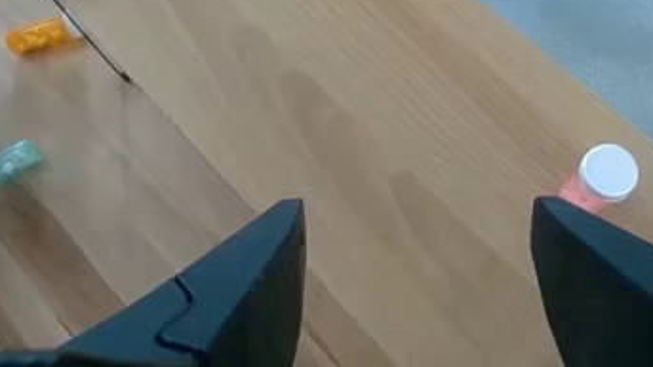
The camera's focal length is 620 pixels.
The photo places the white cap @ column 610, row 166 at a depth of 29 cm.
